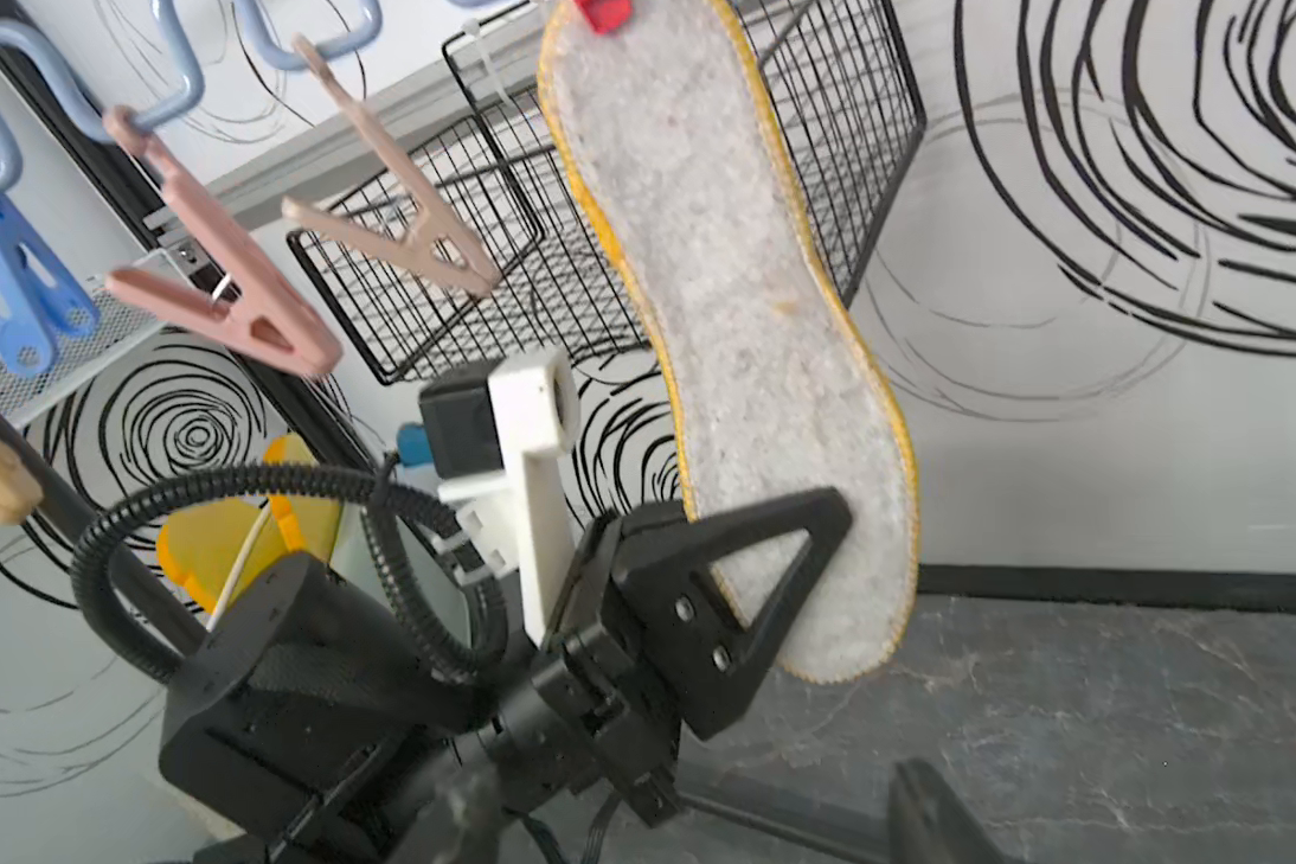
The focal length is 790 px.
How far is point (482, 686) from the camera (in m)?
0.280
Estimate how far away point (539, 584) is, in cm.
27.1
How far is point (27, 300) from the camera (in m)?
0.192
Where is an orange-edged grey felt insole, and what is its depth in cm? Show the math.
Position in the image: (659, 110)
Endpoints: (618, 29), (877, 665)
Span in pixels = sqrt((877 - 618)**2 + (665 - 29)**2) = 687 px
True span ~ 21.0 cm
Distance from the camera = focal length * true span / span in pixels = 790 * 21.0 / 687 = 24.1 cm
